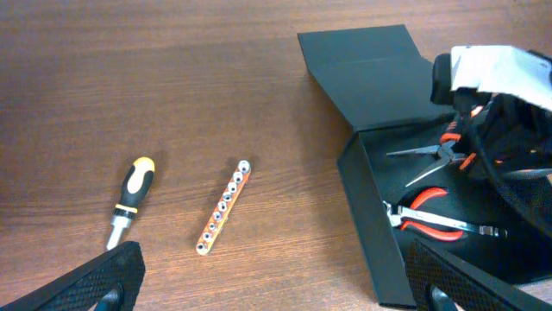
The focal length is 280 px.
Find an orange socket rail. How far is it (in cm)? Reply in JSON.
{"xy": [240, 176], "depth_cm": 34.5}
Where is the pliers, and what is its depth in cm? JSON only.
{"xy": [399, 212], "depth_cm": 34.3}
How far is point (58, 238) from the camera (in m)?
0.319
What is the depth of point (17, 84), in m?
0.406
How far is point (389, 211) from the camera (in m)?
0.349
